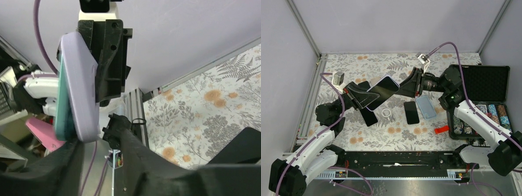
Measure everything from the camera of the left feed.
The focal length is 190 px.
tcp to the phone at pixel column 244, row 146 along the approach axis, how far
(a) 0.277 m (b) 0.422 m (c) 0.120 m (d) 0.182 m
(c) 0.120 m
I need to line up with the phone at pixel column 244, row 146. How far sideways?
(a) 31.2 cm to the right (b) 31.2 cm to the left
(a) 31.2 cm to the right
